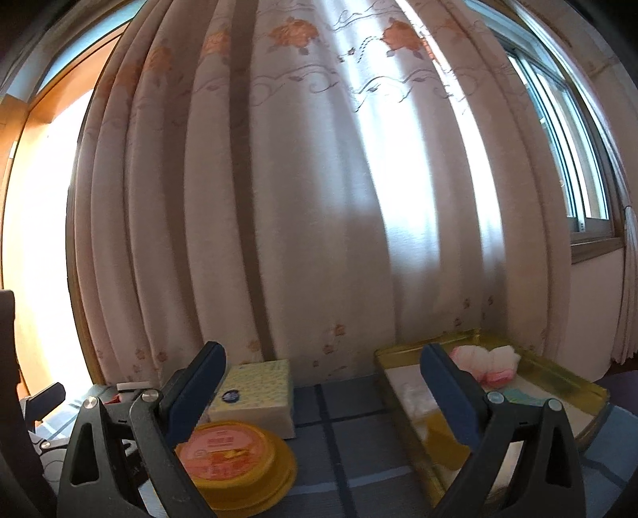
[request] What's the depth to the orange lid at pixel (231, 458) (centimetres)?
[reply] 14.7 centimetres
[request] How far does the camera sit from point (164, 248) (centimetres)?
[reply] 30.8 centimetres
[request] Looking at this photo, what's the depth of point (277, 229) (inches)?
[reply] 13.2 inches
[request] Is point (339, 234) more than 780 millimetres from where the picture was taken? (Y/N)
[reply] N
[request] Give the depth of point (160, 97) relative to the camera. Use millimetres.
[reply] 267 millimetres
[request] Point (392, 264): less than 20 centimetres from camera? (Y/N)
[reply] N
